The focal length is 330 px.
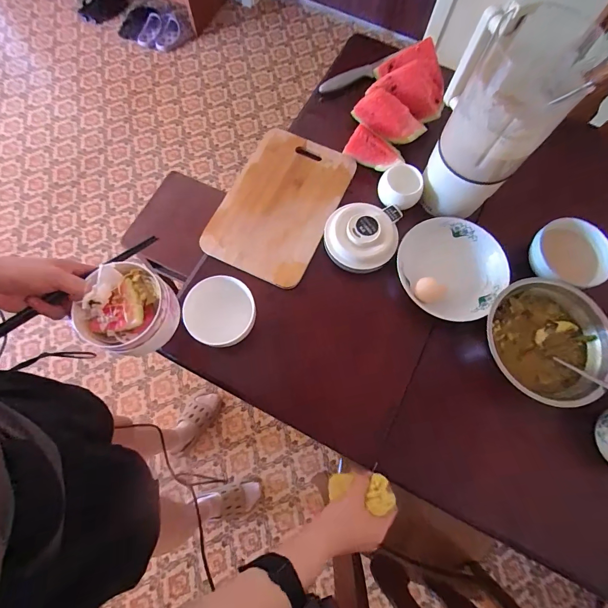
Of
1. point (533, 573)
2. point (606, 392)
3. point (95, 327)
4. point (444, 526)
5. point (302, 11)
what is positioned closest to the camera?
point (95, 327)

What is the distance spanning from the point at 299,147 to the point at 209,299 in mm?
358

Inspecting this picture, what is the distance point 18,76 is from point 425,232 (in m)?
2.351

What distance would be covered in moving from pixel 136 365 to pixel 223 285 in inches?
38.72

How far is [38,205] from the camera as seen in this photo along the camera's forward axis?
1.569ft

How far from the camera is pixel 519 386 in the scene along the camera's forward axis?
51.3cm

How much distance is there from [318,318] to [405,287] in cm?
15.8

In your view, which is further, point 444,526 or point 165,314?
point 444,526

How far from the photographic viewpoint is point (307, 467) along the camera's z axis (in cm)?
124.0

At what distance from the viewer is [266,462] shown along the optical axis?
1237 mm

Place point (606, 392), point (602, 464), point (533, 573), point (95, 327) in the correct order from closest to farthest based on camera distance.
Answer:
point (95, 327)
point (606, 392)
point (602, 464)
point (533, 573)

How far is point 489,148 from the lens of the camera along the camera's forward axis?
18.41 inches

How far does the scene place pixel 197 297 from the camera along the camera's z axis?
53.9cm

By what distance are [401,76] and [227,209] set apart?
0.414 m

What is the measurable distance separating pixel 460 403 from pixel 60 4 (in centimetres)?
279.6

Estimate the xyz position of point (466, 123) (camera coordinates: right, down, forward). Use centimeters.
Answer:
(23.3, -25.8, 48.0)

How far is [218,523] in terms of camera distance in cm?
117.5

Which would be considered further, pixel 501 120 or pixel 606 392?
pixel 606 392

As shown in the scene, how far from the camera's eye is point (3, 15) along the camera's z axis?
187.5 cm

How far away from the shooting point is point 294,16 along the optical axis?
192.3 cm

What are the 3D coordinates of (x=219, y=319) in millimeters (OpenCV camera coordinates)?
(-139, 26, 552)

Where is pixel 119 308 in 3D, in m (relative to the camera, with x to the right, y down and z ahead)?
(-0.219, 0.006, 0.396)

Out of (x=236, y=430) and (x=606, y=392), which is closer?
(x=606, y=392)
